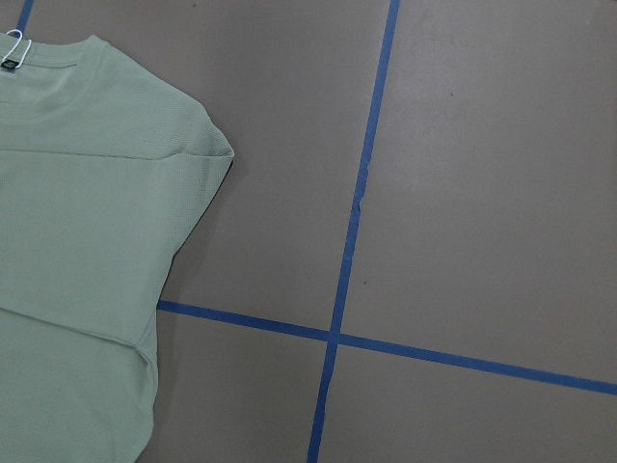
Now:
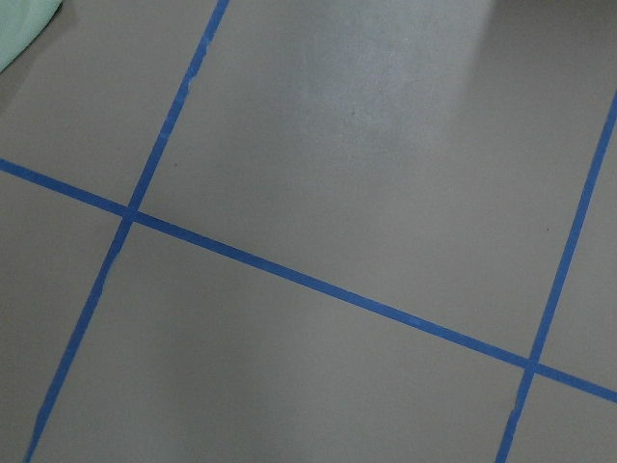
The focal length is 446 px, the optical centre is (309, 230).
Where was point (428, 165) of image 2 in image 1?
[602, 233]
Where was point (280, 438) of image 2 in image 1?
out of view
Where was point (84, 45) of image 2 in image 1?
[258, 190]
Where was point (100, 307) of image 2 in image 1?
[326, 432]
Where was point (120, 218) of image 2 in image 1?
[325, 343]
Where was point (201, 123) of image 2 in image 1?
[378, 239]
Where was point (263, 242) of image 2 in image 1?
[463, 340]
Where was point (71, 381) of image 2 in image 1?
out of view
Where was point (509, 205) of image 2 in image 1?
out of view
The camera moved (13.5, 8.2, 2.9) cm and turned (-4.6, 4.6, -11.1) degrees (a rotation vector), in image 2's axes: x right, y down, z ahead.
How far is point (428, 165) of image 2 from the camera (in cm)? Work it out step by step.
Match in image 1: (602, 233)
Lens distortion: small
Without the rotation = (602, 233) rotated by (4.6, -4.6, 11.1) degrees = (551, 248)
Parallax in x = 551 − 428 = 123 px
Pixels from centre = 551 − 309 = 242 px
Depth = (focal length × move right − pixels from centre × move ahead) / parallax = (446 × 13.5 − 242 × 2.9) / 123 = (6021 − 701.8) / 123 = 5319.2 / 123 = 43.2 cm
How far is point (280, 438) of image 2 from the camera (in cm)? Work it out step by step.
Match in image 1: out of view, so can't triangulate
Depth by eye ≈ 40.2 cm
